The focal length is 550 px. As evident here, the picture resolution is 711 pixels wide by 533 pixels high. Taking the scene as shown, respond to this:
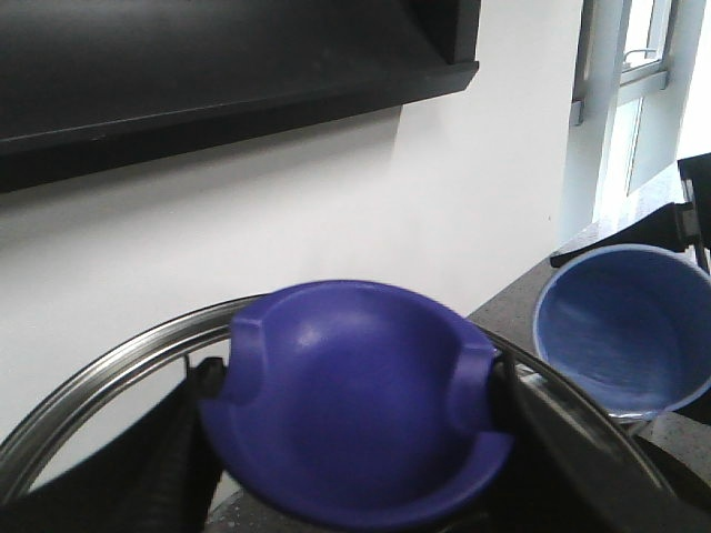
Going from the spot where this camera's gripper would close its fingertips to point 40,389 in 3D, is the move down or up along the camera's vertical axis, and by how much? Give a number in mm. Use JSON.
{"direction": "down", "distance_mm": 48}

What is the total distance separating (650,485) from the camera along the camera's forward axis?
72 mm

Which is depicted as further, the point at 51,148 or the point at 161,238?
the point at 161,238

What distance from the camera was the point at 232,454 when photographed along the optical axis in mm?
87

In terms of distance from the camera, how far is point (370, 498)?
0.296ft

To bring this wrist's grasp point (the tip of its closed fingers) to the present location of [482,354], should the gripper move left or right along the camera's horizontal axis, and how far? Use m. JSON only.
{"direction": "right", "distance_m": 0.026}

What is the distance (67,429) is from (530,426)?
0.130 metres

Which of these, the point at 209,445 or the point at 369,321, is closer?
the point at 209,445

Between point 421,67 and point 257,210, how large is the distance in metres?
0.160

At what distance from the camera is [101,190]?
1.017 feet

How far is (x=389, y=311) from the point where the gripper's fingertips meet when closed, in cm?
2.1

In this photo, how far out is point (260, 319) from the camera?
11.1 cm

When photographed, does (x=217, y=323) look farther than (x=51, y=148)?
No

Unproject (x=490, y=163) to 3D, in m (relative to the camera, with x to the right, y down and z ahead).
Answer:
(0.157, -0.094, 0.641)

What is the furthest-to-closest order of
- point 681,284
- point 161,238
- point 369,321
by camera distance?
point 161,238 > point 681,284 > point 369,321

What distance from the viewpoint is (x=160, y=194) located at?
33.8 cm

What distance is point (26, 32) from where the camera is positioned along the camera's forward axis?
231 millimetres

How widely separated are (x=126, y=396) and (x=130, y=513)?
0.82 inches

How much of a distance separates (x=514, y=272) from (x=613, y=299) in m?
0.484

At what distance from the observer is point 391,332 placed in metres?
0.120

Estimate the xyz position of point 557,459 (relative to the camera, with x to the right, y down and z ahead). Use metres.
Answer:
(0.031, 0.034, 0.086)

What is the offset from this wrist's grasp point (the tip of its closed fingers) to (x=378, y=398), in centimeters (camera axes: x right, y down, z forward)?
(0.5, -0.3, -1.0)

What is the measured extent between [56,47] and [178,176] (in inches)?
4.55

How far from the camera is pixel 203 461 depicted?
94 millimetres

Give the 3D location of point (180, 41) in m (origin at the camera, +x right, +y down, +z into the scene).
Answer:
(-0.089, -0.103, 0.280)

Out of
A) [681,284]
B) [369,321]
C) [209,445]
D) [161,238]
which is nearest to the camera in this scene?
[209,445]
